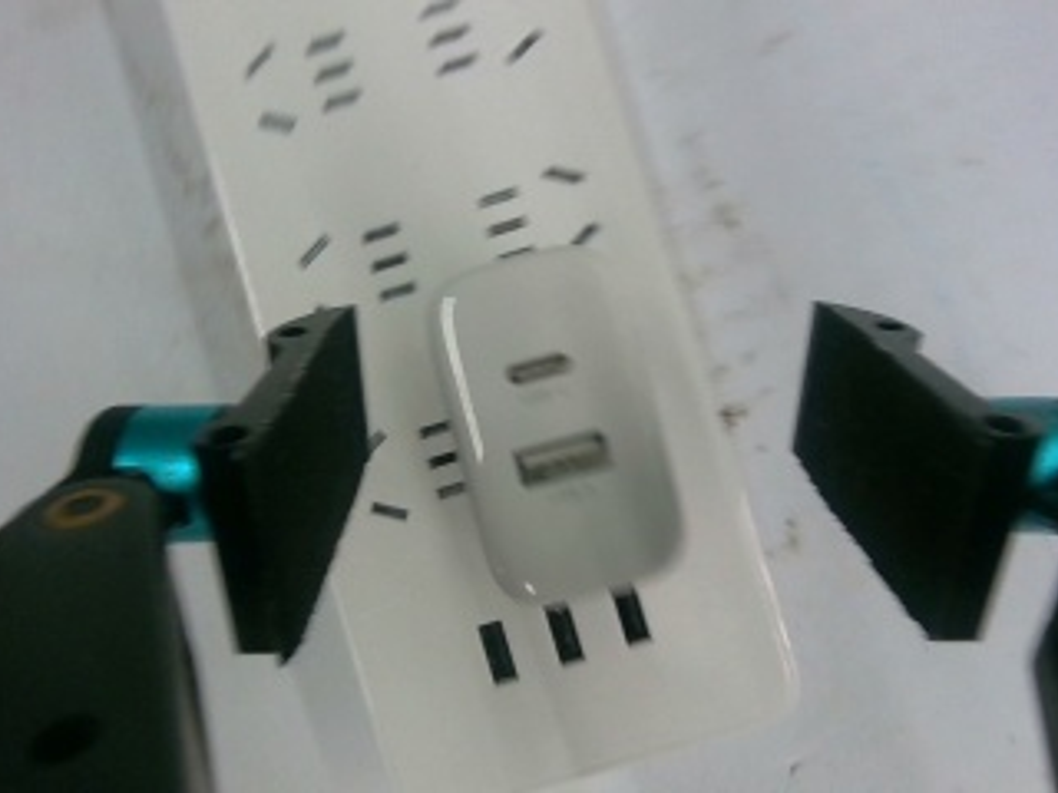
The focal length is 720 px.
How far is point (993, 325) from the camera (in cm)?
17.3
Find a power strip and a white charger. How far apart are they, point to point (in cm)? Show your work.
Power strip: at (411, 127), depth ~ 14.8 cm
White charger: at (563, 451), depth ~ 14.4 cm
Difference in the image plane ~ 7.3 cm
Depth difference = 14.8 - 14.4 = 0.4 cm
Total distance = sqrt(difference in the image plane**2 + depth difference**2) = sqrt(7.3**2 + 0.4**2) = 7.3 cm
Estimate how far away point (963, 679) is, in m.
0.17
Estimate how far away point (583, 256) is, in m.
0.15
